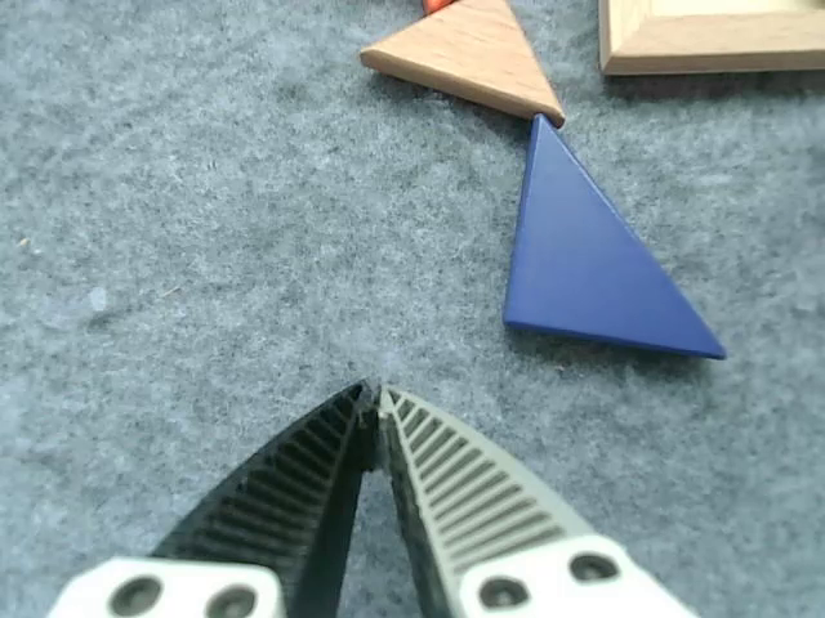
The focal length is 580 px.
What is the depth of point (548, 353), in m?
0.131
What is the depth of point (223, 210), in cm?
13.8
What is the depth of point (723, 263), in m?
0.130
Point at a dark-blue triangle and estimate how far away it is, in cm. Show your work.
Position in the image: (585, 280)
Endpoints: (515, 326), (633, 234)
Span in pixels = sqrt((633 - 515)^2 + (326 - 234)^2) = 150 px
True span ≈ 3.1 cm
Depth = focal length * true span / span in pixels = 580 * 3.1 / 150 = 12.0 cm
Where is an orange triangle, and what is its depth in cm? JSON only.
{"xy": [468, 50], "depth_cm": 12.7}
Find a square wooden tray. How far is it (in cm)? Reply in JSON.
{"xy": [649, 35], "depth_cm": 12.6}
